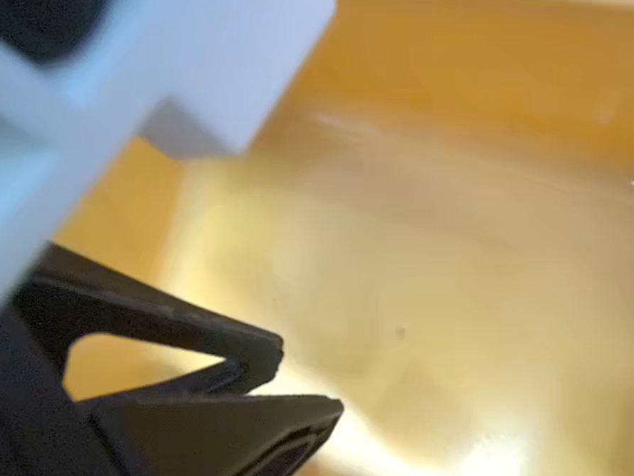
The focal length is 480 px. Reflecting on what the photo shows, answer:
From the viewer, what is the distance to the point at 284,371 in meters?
0.193

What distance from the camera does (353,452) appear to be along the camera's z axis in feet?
0.565

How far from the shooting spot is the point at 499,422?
14.4 cm

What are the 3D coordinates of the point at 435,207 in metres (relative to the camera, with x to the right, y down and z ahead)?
(0.042, -0.010, 0.169)

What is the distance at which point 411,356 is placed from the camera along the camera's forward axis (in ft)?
0.542

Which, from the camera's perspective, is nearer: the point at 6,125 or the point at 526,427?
the point at 6,125

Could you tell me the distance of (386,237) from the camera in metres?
0.178

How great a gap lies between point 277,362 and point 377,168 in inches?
2.95

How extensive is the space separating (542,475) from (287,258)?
0.122 metres

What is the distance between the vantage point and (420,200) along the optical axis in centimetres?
17.3

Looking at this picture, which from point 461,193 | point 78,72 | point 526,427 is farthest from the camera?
point 461,193

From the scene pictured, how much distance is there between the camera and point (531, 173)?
15.1cm

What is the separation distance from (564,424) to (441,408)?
0.137ft

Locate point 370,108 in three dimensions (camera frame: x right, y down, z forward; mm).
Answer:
(21, -43, 185)

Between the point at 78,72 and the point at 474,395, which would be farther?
the point at 474,395

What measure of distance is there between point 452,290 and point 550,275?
3.4 centimetres

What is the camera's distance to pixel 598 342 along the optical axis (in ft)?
0.429

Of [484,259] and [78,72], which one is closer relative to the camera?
[78,72]

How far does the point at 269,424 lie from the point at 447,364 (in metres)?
0.073

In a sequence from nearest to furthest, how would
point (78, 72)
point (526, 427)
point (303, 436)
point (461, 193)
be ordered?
point (78, 72), point (303, 436), point (526, 427), point (461, 193)

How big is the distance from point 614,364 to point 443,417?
2.33 inches

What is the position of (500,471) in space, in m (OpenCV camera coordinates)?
(0.059, 0.071, 0.141)

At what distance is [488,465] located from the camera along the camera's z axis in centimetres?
14.4
